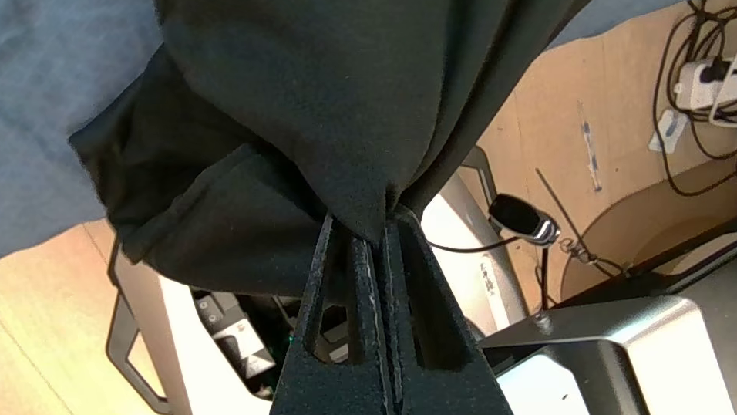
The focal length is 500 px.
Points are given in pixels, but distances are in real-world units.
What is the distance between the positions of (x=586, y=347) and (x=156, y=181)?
0.258m

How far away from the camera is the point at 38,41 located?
205 millimetres

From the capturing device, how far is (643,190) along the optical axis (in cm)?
115.7

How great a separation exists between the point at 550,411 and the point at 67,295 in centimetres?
79.4

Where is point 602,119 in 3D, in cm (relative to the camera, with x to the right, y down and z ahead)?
(46.5, -17.3, 105.3)

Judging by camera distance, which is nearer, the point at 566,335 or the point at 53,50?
the point at 53,50

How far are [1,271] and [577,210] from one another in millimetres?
1095

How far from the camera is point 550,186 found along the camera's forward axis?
3.503 ft

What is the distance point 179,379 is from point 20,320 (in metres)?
0.347

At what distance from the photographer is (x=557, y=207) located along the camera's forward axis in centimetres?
109.5

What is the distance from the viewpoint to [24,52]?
0.205 meters

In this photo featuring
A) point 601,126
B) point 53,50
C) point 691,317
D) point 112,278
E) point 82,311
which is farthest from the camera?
point 601,126

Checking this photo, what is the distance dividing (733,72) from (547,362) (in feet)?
3.434

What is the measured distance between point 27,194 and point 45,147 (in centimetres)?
3.0

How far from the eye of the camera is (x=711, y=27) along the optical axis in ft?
3.443

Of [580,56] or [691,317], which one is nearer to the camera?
[691,317]

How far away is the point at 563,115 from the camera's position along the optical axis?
3.333 ft

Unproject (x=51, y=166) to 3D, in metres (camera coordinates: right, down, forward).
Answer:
(-0.156, -0.020, 0.234)

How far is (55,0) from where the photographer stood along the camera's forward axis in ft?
0.661

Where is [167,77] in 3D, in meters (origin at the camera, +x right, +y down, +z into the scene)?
(-0.087, -0.056, 0.214)

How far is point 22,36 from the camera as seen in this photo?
202 mm

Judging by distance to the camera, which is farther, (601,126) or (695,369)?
(601,126)

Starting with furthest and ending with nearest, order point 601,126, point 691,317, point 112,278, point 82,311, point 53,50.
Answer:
point 601,126 > point 82,311 > point 112,278 > point 691,317 > point 53,50
